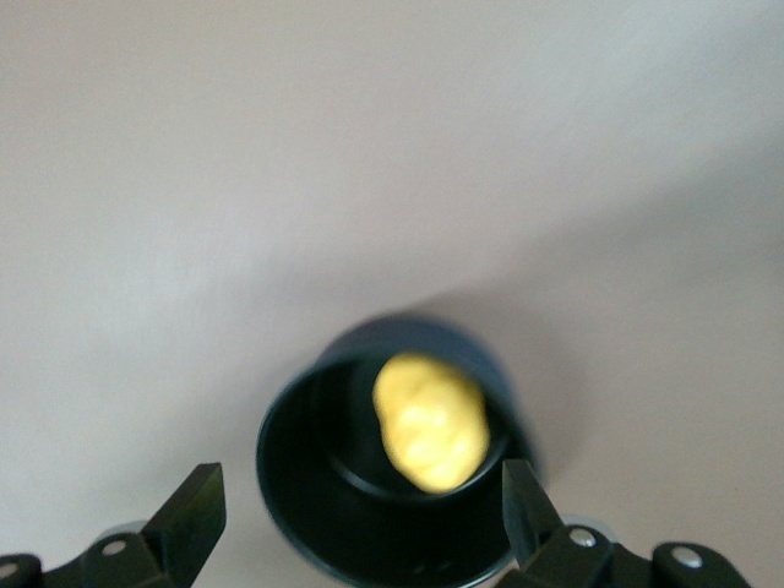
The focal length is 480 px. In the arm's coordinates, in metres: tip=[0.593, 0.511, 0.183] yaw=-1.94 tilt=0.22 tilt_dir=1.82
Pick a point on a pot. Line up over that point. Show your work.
Pot: at (321, 496)
Going straight down, the gripper lands at: (417, 333)
Error right in the image: about -0.069 m
Error up in the image: about -0.124 m
Image right, in the arm's axes = (cos(yaw), sin(yaw)) = (cos(-1.94), sin(-1.94)) = (-0.361, -0.933)
Image up, in the arm's axes = (-sin(yaw), cos(yaw)) = (0.933, -0.361)
Move = error right * image right + error up * image up = -0.069 * (-0.361, -0.933) + (-0.124) * (0.933, -0.361) = (-0.091, 0.109) m
Target = tip + move = (0.593, 0.511) + (-0.091, 0.109) = (0.502, 0.620) m
Length of the move = sqrt((-0.091)^2 + 0.109^2) = 0.142 m
Lined up before moving (within 0.02 m)? 0.142 >= 0.02, so no
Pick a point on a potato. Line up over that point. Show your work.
Potato: at (431, 420)
Going straight down, the gripper lands at: (417, 333)
Error right in the image: about 0.012 m
Error up in the image: about -0.047 m
Image right, in the arm's axes = (cos(yaw), sin(yaw)) = (cos(-1.94), sin(-1.94)) = (-0.361, -0.933)
Image up, in the arm's axes = (-sin(yaw), cos(yaw)) = (0.933, -0.361)
Move = error right * image right + error up * image up = 0.012 * (-0.361, -0.933) + (-0.047) * (0.933, -0.361) = (-0.048, 0.006) m
Target = tip + move = (0.593, 0.511) + (-0.048, 0.006) = (0.545, 0.517) m
Length of the move = sqrt((-0.048)^2 + 0.006^2) = 0.048 m
Lined up before moving (within 0.02 m)? 0.048 >= 0.02, so no
